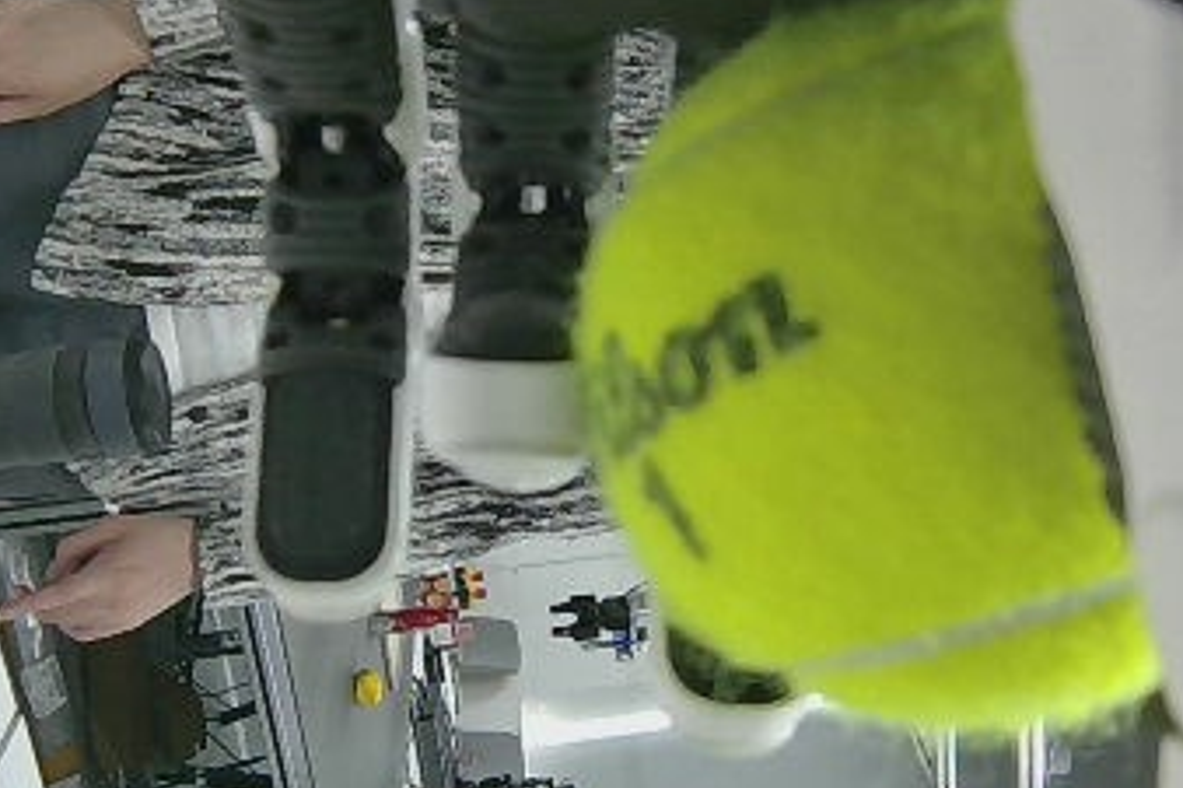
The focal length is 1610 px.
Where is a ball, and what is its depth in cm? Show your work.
Pixel: (845, 460)
Edge pixels: (756, 41), (913, 724)
Apparent span = sqrt((913 - 756)^2 + (724 - 41)^2) = 701 px
Real span ≈ 4.9 cm
Depth = focal length * real span / apparent span = 1610 * 4.9 / 701 = 11.3 cm
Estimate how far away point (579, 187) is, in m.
0.185
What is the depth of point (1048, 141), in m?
0.078
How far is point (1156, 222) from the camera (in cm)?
7.5
